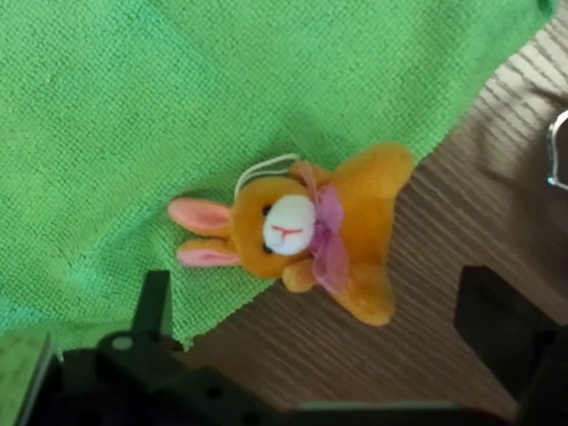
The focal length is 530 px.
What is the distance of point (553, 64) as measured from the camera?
0.20 m

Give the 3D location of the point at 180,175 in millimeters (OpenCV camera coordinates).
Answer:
(-40, -15, 203)

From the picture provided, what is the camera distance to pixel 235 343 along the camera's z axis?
0.22m

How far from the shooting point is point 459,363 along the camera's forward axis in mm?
227

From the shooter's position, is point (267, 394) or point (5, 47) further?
point (267, 394)

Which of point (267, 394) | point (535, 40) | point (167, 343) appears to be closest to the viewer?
point (167, 343)

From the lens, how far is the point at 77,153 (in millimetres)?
203

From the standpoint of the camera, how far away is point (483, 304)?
0.15m

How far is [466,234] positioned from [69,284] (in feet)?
0.53

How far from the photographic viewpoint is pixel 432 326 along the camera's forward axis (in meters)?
0.22

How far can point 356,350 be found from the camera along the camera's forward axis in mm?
225

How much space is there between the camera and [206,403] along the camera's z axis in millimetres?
86

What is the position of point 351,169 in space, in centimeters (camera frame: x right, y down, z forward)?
(2.3, -1.5, 18.6)

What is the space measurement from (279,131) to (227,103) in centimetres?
2.2

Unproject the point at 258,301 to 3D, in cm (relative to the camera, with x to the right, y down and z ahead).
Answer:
(-1.1, 3.7, 21.9)

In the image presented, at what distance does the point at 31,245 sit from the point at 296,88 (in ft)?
0.41

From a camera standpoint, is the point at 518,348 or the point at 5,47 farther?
the point at 5,47

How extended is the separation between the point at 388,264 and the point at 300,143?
0.199 feet

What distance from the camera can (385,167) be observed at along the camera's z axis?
0.18 metres

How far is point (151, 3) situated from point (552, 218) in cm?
17.2

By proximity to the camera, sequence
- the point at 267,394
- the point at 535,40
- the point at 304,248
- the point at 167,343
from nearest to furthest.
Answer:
the point at 167,343 → the point at 304,248 → the point at 535,40 → the point at 267,394

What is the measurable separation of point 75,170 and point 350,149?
10.9 cm
